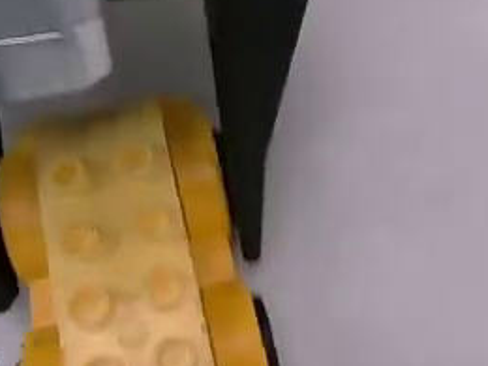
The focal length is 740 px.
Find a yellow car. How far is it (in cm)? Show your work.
Pixel: (122, 295)
Opposite edges: (28, 323), (239, 275)
Span in the image = sqrt((239 - 28)^2 + (323 - 275)^2) = 216 px
Real span ≈ 4.9 cm
Distance = focal length * real span / span in the image = 740 * 4.9 / 216 = 16.8 cm
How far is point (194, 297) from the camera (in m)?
0.164
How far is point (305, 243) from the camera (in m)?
0.213
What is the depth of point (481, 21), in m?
0.250
